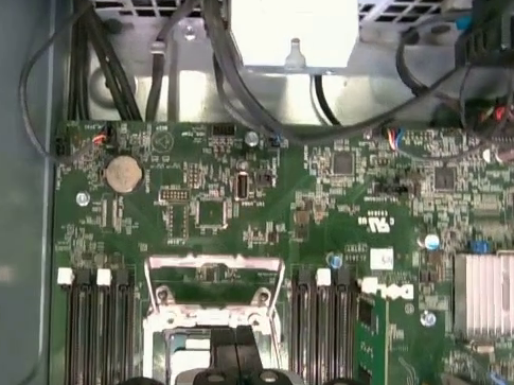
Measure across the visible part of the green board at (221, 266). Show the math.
True span ≈ 22.5 cm
Edges: (53, 266), (454, 266)
Span in pixels = 454 - 53 = 401 px
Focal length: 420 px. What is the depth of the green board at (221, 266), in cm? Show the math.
Distance = focal length * true span / span in pixels = 420 * 22.5 / 401 = 23.6 cm
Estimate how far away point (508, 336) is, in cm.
23.2
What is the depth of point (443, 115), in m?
0.251
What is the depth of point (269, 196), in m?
0.237
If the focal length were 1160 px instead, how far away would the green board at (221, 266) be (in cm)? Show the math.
Distance = focal length * true span / span in pixels = 1160 * 22.5 / 401 = 65.1 cm
